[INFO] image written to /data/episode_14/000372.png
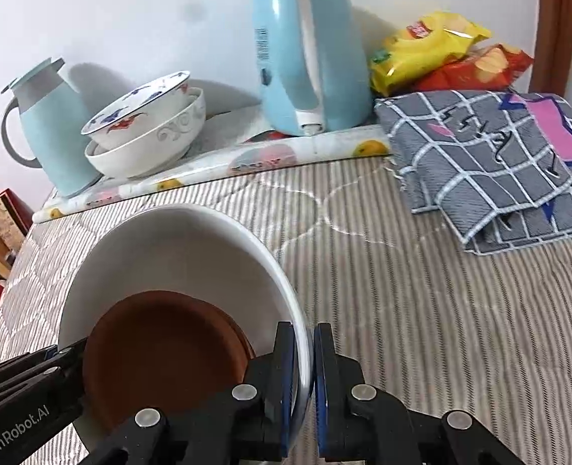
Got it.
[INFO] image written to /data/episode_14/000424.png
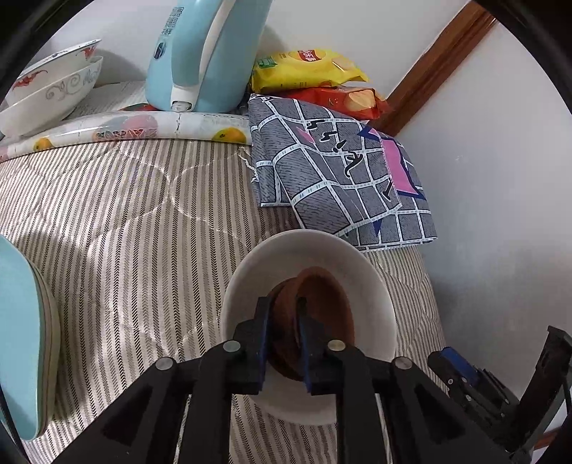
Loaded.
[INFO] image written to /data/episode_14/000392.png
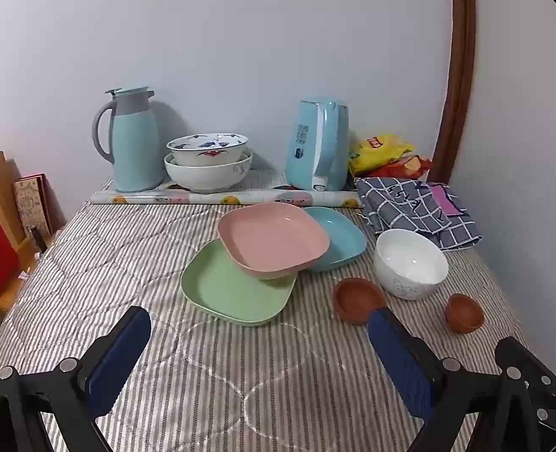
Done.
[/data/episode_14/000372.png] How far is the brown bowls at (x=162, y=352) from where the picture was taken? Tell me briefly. The depth is 113 millimetres.
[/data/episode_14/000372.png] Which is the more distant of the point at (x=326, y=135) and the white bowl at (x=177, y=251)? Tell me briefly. The point at (x=326, y=135) is the more distant one.
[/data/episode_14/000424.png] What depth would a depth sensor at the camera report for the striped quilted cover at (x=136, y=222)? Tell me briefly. It's about 155 millimetres away.
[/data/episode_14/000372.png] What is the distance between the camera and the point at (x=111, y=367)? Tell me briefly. It's 105 millimetres away.
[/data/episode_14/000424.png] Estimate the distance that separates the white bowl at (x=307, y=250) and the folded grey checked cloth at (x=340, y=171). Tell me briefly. Just about 121 millimetres.
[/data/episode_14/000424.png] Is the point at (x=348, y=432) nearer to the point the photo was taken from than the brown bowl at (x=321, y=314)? yes
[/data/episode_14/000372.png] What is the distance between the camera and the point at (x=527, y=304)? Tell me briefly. That's 195 millimetres.
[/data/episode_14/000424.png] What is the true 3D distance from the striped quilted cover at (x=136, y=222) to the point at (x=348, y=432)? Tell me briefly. Close to 194 millimetres.
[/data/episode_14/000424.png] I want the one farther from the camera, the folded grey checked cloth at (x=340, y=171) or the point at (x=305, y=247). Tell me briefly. The folded grey checked cloth at (x=340, y=171), it's more distant.
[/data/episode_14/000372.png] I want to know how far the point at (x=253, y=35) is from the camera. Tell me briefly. Approximately 411 millimetres.
